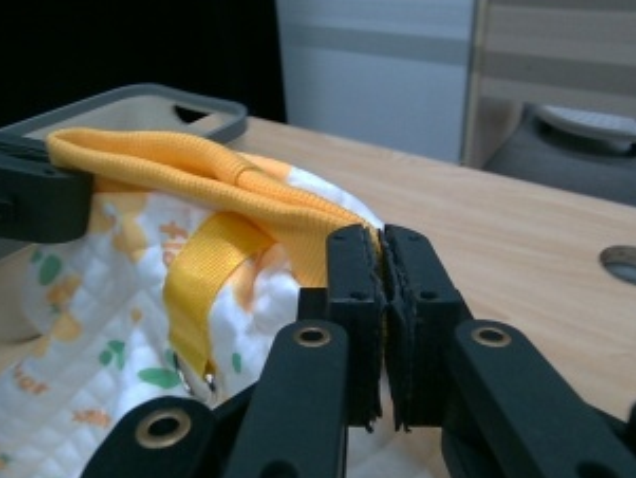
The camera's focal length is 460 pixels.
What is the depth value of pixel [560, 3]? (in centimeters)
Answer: Roughly 111.1cm
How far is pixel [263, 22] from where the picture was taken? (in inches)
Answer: Roughly 56.6in
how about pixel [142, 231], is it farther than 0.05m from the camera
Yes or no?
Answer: Yes
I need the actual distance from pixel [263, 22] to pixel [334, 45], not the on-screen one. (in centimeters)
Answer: Roughly 23.6cm
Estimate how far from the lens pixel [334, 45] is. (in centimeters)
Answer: Roughly 144.8cm
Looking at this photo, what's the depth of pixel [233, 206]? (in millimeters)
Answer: Roughly 112mm
